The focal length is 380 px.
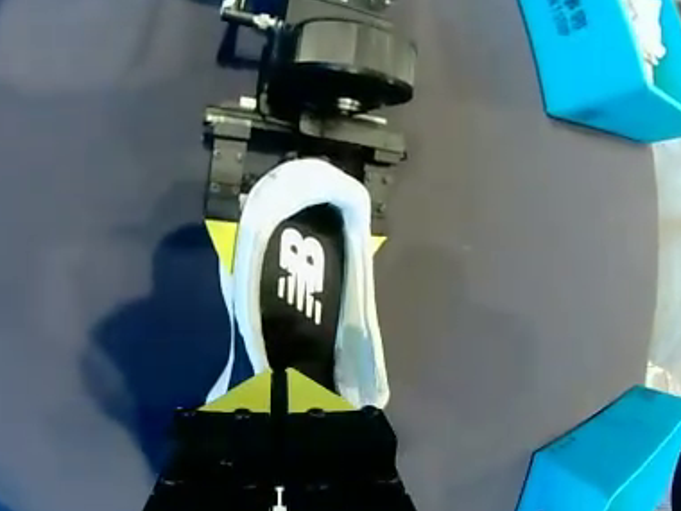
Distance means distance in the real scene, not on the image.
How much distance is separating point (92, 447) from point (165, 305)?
0.488 ft

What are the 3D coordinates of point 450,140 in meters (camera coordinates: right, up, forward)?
(0.102, 0.101, 0.321)

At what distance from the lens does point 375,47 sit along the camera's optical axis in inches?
6.01

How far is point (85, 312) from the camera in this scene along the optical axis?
23.1 centimetres

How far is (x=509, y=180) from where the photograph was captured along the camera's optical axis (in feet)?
1.135

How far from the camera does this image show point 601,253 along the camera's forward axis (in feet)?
1.346

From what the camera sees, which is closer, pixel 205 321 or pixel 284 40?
pixel 284 40

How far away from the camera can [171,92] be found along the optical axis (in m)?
0.242

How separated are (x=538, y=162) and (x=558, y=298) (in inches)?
6.01

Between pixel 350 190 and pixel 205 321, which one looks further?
pixel 205 321

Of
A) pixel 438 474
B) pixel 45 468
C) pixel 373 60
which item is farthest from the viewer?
pixel 438 474

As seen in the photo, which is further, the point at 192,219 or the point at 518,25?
the point at 518,25

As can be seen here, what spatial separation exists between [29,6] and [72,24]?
0.197 feet

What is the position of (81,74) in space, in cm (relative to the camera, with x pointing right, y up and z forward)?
(-19.7, 14.1, 21.6)

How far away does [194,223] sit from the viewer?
0.837 ft

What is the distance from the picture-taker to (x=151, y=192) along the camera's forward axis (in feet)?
0.799

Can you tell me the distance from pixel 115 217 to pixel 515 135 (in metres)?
0.375

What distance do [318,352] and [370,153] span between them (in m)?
0.136

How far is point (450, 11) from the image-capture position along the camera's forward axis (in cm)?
31.9

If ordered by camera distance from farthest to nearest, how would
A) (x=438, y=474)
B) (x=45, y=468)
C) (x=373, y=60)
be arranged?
(x=438, y=474), (x=45, y=468), (x=373, y=60)

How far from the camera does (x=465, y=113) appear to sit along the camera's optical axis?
0.325m

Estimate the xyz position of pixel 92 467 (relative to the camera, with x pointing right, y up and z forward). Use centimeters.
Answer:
(-20.3, -18.9, 23.5)

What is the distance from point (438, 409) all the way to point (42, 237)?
1.227ft
